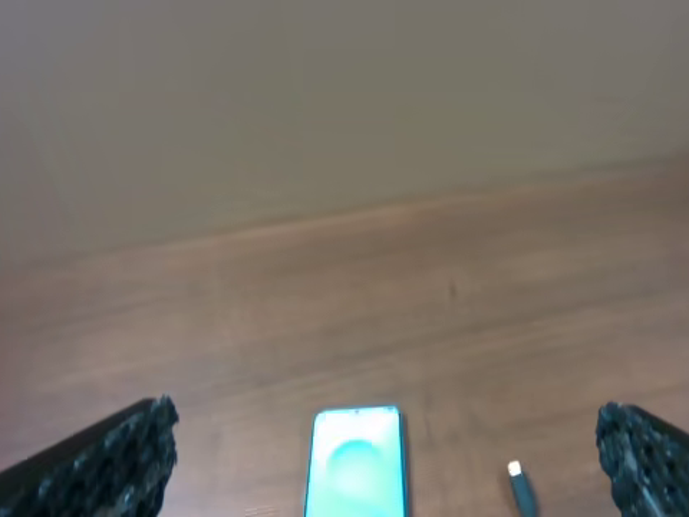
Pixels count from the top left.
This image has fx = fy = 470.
### From the camera, how far is the phone, in cm? Format: JSON
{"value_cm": 33.1}

### Please state the horizontal and vertical adjustment that aligns the gripper's axis with the phone. In cm, please. Format: JSON Count right and up as positive.
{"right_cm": -2.7, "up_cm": -20.2}

